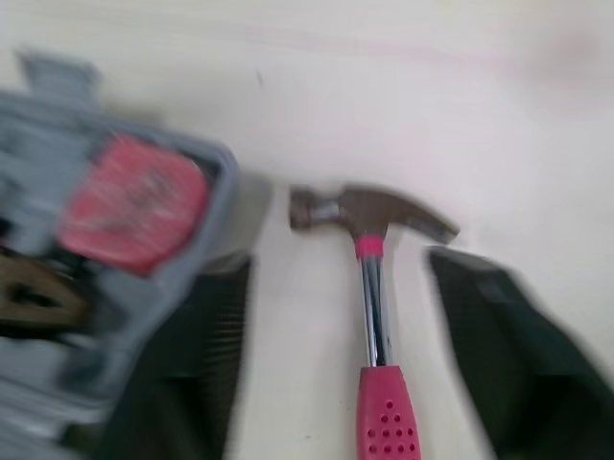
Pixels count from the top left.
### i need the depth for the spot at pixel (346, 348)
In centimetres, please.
15.0 centimetres

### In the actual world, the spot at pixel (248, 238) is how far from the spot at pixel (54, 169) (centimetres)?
9.6 centimetres

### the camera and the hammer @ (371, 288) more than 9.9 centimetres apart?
yes

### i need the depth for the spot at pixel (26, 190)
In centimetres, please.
16.8 centimetres

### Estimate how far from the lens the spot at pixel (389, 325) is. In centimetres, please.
15.3 centimetres

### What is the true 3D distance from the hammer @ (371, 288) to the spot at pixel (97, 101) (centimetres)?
15.9 centimetres

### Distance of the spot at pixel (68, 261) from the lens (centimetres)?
15.6 centimetres

